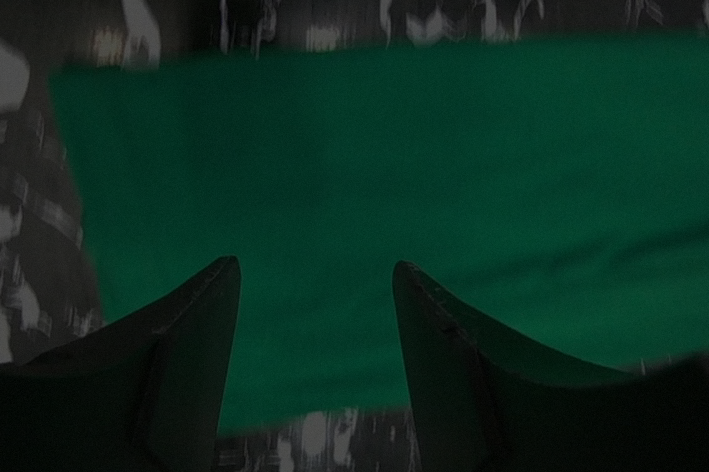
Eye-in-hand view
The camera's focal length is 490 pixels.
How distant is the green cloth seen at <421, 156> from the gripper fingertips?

8.6 cm

